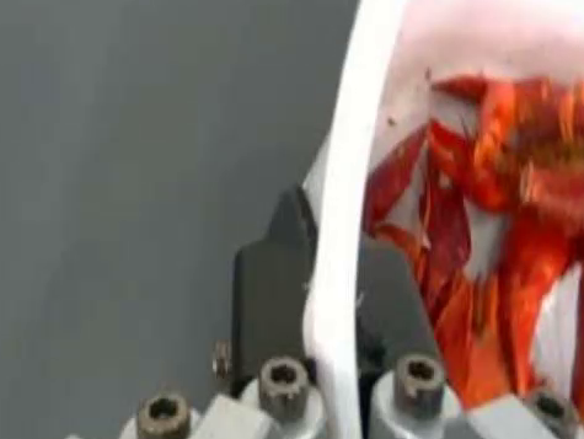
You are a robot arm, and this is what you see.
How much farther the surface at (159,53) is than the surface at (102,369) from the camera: 4 centimetres.
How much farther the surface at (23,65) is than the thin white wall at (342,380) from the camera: 11 centimetres.
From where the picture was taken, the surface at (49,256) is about 20 centimetres away.
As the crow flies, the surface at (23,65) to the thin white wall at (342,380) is 16 centimetres.
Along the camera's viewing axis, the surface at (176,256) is 21 centimetres out.
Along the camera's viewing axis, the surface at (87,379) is 19 centimetres out.
